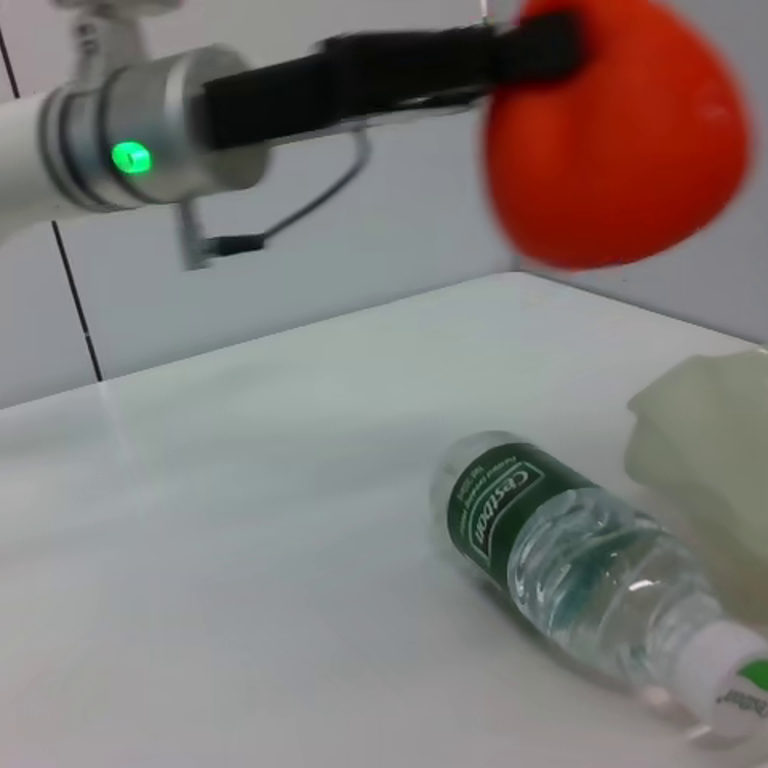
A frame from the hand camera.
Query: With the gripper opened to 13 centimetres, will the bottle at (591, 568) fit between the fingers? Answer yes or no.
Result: yes
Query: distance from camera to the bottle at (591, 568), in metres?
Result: 0.350
